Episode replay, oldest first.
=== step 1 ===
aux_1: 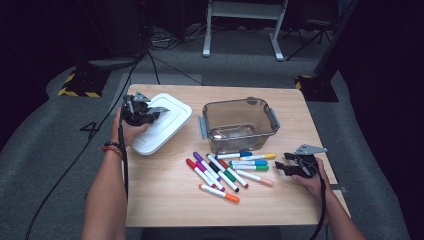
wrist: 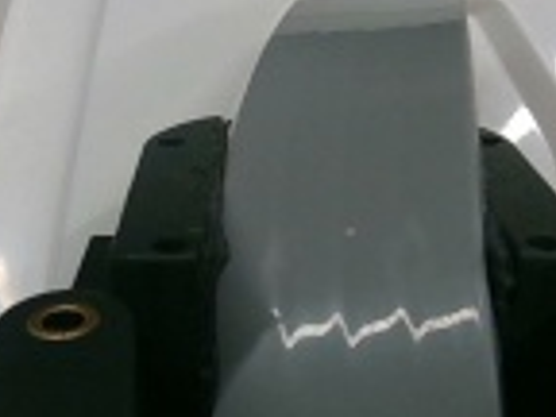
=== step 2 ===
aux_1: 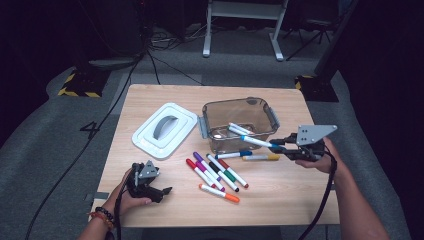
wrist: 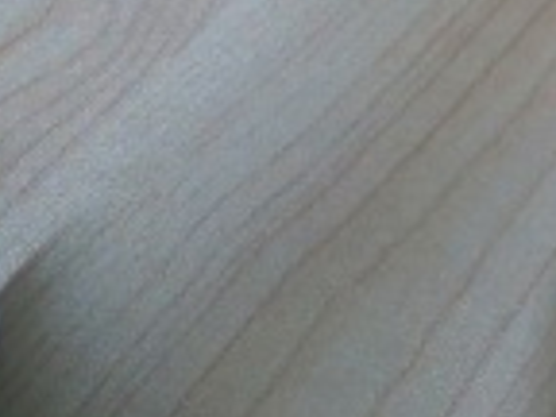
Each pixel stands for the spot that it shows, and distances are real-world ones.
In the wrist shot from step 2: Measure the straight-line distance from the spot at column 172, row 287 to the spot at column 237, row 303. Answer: They're about 0.8 centimeters apart.
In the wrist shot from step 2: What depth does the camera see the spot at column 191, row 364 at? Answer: About 9.7 centimeters from the camera.
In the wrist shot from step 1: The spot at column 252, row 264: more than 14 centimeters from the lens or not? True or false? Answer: False.
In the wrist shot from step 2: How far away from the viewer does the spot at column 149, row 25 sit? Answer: Close to 11.7 centimeters.
